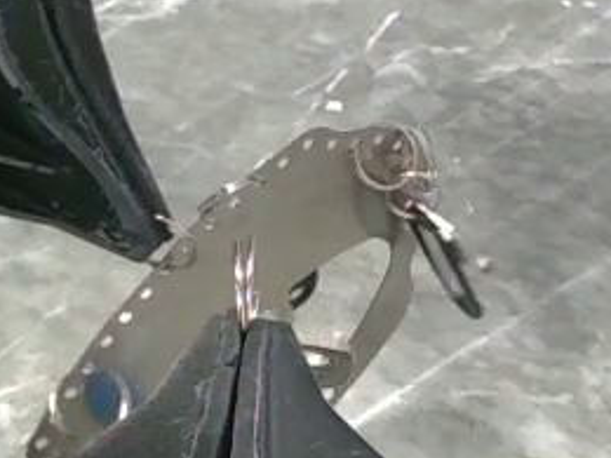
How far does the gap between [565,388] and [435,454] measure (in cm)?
5.6

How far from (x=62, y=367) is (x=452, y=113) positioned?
21.0 cm

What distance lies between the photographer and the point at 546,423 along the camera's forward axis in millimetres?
392

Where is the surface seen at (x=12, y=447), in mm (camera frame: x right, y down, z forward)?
(-125, 93, 436)

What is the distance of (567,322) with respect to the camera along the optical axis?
41.0 cm

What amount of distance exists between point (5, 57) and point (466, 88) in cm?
28.9

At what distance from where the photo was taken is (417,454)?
39.7 centimetres

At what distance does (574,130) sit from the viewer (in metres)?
0.453

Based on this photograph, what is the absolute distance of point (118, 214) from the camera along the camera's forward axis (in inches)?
11.08

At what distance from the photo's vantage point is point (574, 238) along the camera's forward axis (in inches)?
16.82

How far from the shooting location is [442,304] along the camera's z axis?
1.393ft

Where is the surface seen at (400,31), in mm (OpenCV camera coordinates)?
(47, -97, 502)

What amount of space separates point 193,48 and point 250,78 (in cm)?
4.0

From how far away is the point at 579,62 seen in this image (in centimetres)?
47.0

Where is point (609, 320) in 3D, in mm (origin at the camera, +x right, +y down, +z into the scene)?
(121, 36, 407)

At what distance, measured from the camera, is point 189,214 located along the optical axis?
1.558 feet
